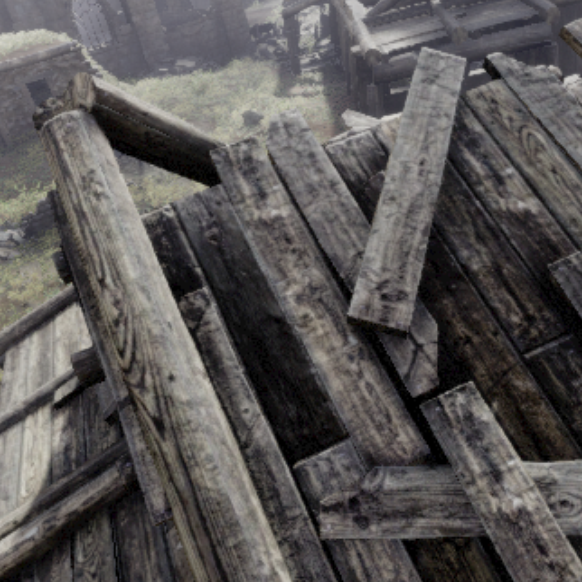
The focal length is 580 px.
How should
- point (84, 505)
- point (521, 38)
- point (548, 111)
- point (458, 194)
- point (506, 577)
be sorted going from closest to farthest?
point (506, 577) < point (458, 194) < point (548, 111) < point (84, 505) < point (521, 38)

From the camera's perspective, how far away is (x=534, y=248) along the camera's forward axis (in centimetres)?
393

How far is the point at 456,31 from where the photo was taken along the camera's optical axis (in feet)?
47.8

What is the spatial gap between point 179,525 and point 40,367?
574 cm

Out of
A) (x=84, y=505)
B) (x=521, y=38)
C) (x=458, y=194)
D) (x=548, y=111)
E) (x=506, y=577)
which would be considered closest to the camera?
(x=506, y=577)

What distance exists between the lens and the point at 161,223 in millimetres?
4015

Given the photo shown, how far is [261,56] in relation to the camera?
103ft

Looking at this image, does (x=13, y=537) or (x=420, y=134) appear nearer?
(x=420, y=134)

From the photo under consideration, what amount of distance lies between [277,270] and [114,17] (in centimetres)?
2897

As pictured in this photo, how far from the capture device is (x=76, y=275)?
3.79 m

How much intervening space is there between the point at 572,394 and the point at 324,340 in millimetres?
1519

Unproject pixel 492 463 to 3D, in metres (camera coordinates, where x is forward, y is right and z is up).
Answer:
(3.23, 1.12, -0.95)

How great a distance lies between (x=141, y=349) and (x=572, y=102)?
3668 mm

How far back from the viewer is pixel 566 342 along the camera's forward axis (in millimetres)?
3649

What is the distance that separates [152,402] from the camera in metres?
3.24

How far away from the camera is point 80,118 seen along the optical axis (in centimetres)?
404

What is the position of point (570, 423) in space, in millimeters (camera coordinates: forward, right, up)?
(3434, 1642, -779)

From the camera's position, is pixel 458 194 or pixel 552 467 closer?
pixel 552 467

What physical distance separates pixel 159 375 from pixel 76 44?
803 inches

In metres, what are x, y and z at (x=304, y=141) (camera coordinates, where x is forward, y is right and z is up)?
(4.31, 0.10, 1.12)

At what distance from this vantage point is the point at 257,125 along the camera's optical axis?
66.6 feet

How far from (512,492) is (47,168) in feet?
63.0

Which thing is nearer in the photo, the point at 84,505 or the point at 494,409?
the point at 494,409
